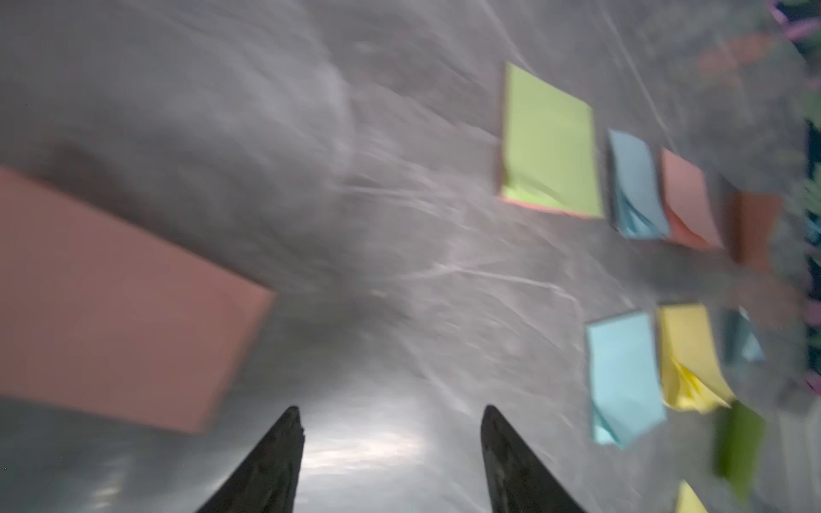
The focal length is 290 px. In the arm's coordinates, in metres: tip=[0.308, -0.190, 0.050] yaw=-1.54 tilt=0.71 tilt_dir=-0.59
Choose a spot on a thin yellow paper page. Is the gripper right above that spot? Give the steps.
Thin yellow paper page: pixel (694, 385)
Where the gripper would land: (360, 385)
Error right in the picture ≈ 0.281 m
Error up in the picture ≈ -0.035 m
Picture right, in the arm's axes = (cos(yaw), sin(yaw)) = (cos(-1.54), sin(-1.54)) = (0.031, -1.000)
Picture up, in the arm's axes = (-sin(yaw), cos(yaw)) = (1.000, 0.031)
Move = error right × picture right + error up × picture up = 0.281 × (0.031, -1.000) + (-0.035) × (1.000, 0.031) = (-0.026, -0.282) m
Goal = tip + move = (0.308, -0.190) + (-0.026, -0.282) = (0.282, -0.472) m
Distance to move = √((-0.026)² + (-0.282)²) = 0.283 m
Lined up (within 0.02 m)? 0.283 ≥ 0.02, so no
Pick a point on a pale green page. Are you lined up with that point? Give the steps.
Pale green page: pixel (551, 175)
Where the gripper would land: (360, 385)
Error right in the picture ≈ 0.128 m
Error up in the picture ≈ 0.109 m
Picture right, in the arm's axes = (cos(yaw), sin(yaw)) = (cos(-1.54), sin(-1.54)) = (0.031, -1.000)
Picture up, in the arm's axes = (-sin(yaw), cos(yaw)) = (1.000, 0.031)
Move = error right × picture right + error up × picture up = 0.128 × (0.031, -1.000) + 0.109 × (1.000, 0.031) = (0.113, -0.125) m
Goal = tip + move = (0.308, -0.190) + (0.113, -0.125) = (0.421, -0.315) m
Distance to move = √(0.113² + (-0.125)²) = 0.169 m
Lined up (within 0.02 m)? 0.169 ≥ 0.02, so no
